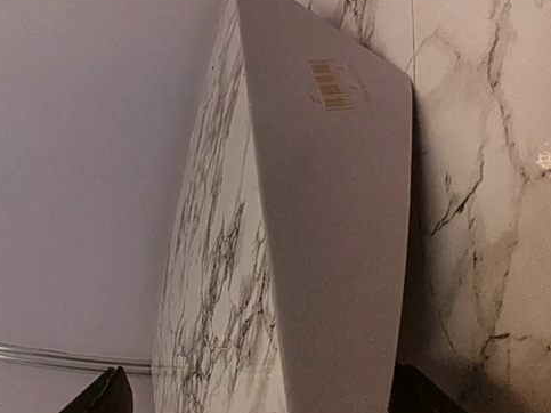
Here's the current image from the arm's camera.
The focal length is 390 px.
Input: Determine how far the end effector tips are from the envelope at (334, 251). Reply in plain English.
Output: The envelope at (334, 251) sits 4.3 centimetres from the gripper's fingertips.
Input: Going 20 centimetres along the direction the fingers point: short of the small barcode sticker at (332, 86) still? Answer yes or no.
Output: no
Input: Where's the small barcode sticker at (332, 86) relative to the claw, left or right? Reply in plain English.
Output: With the gripper as reference, the small barcode sticker at (332, 86) sits to the right.
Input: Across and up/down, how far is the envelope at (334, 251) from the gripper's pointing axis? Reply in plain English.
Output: In the tool frame, pointing the fingers straight at the envelope at (334, 251) calls for a shift of 1.9 centimetres right and 3.4 centimetres up.
